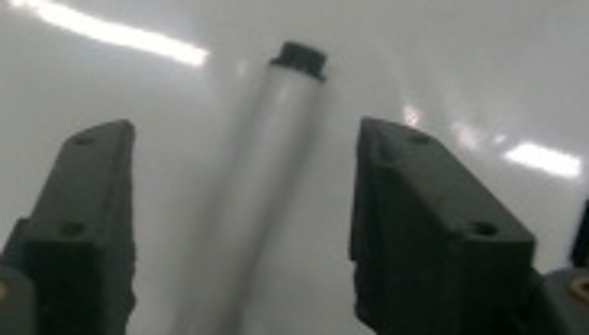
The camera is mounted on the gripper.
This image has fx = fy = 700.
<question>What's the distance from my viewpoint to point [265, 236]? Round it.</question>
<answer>I'd say 13 centimetres.</answer>
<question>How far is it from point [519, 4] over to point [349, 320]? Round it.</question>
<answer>roughly 6 centimetres</answer>
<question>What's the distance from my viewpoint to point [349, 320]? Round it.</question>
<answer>Close to 13 centimetres.</answer>
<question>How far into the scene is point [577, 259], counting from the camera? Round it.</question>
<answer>It's about 13 centimetres away.</answer>
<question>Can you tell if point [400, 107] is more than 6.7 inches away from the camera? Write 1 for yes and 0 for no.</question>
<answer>0</answer>
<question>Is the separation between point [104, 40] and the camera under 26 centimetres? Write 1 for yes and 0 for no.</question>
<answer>1</answer>
